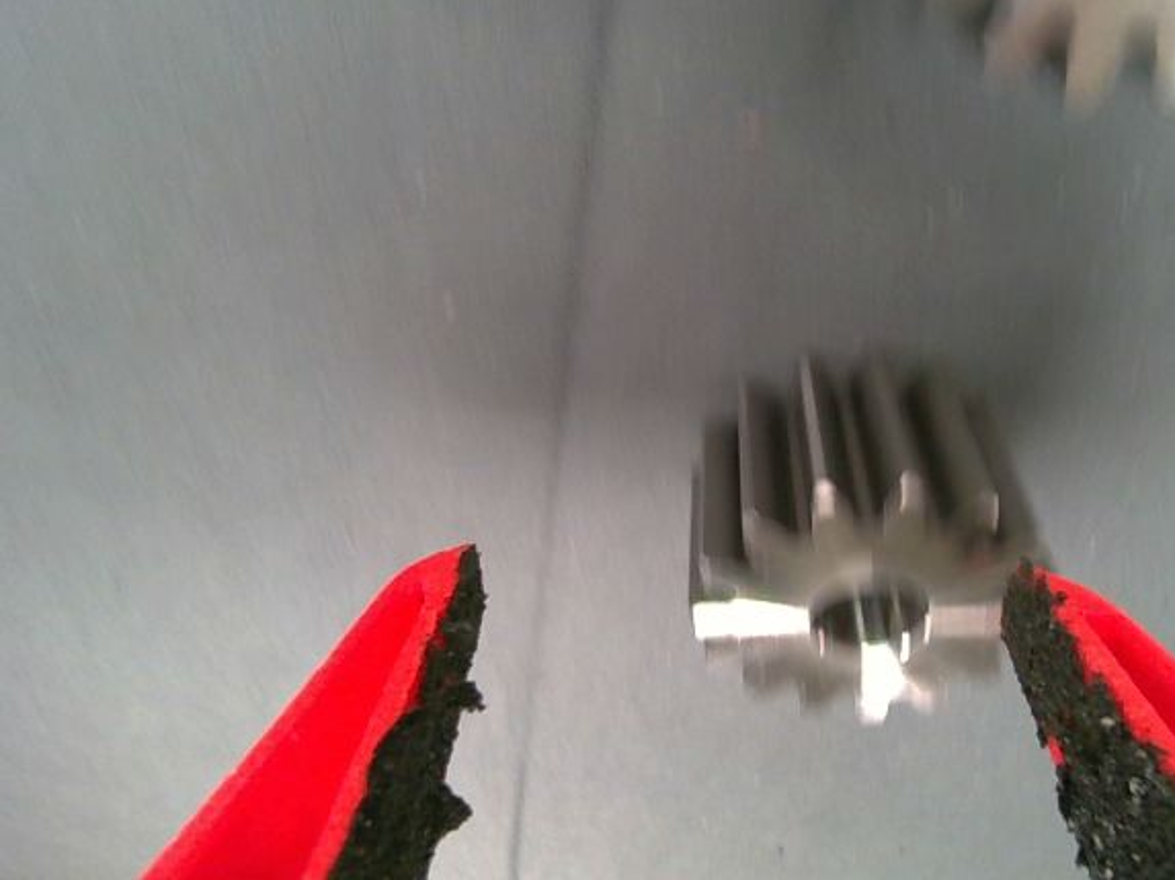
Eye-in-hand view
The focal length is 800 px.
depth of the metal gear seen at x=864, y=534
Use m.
Approx. 0.104 meters.

